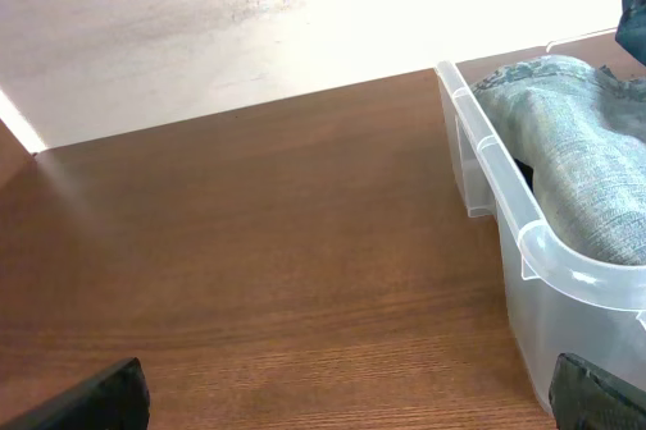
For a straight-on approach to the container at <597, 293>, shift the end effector 2.8 inches right and 0.2 inches up.
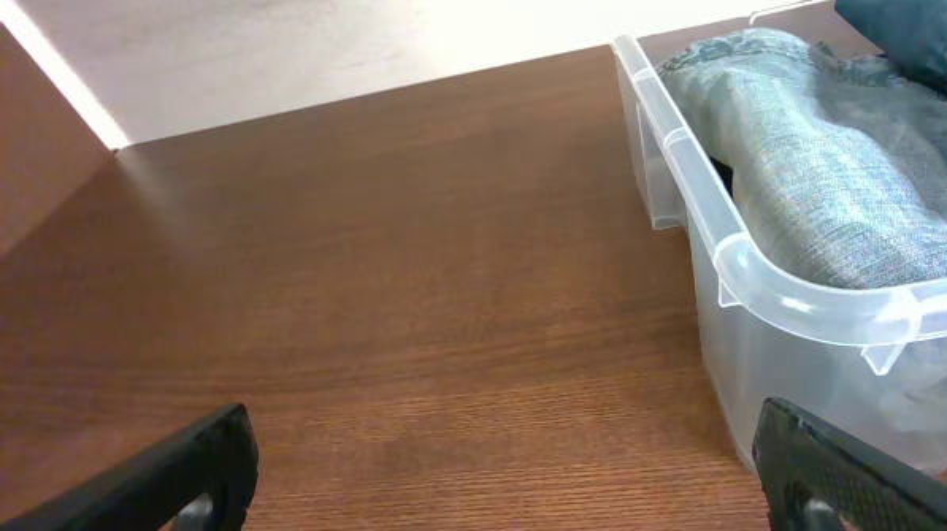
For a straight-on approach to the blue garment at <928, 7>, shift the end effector 7.1 inches right and 2.7 inches up.
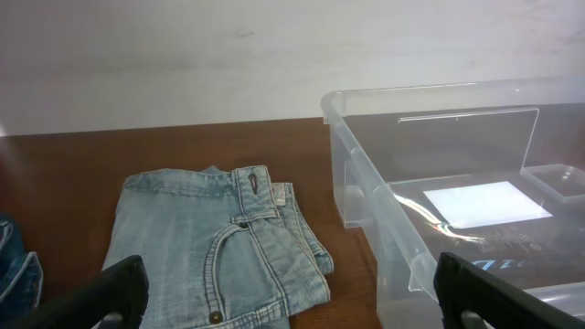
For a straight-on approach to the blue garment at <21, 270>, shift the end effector 9.2 inches left and 4.7 inches down.
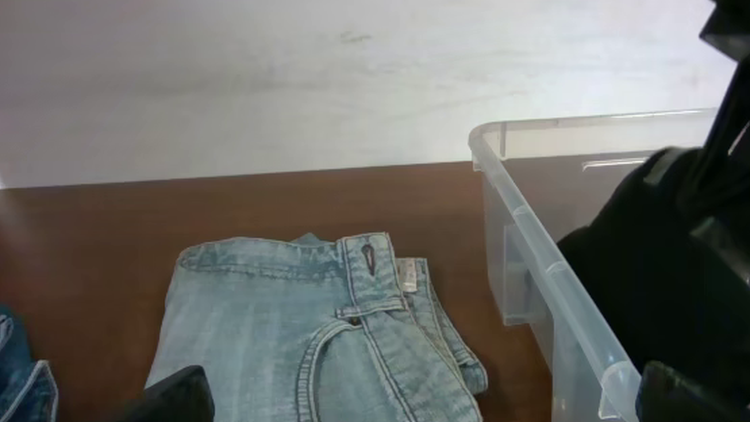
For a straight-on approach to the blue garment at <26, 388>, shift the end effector 9.2 inches left and 4.8 inches down.
